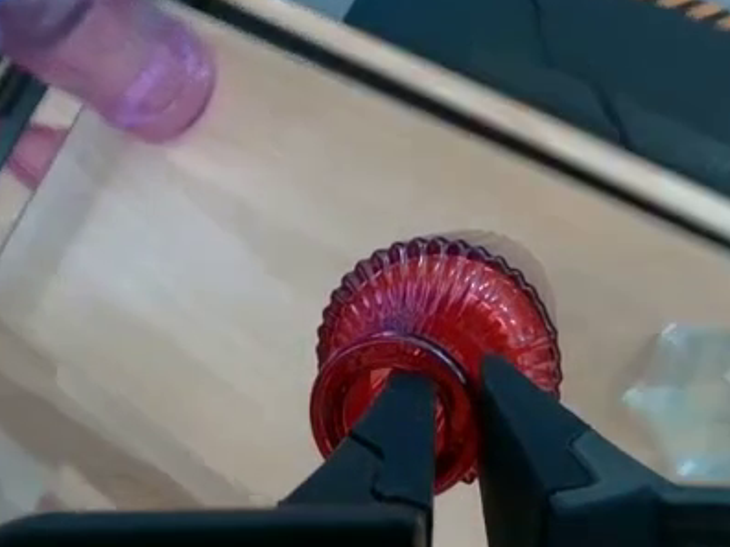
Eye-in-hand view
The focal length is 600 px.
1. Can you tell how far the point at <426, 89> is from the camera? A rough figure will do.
approximately 441 millimetres
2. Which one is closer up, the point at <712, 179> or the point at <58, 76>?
the point at <58, 76>
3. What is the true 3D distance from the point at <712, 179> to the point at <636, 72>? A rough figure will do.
approximately 595 millimetres
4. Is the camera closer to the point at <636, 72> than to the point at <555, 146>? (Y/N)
N
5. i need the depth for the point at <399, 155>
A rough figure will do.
approximately 286 millimetres
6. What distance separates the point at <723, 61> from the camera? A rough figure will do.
approximately 1164 millimetres
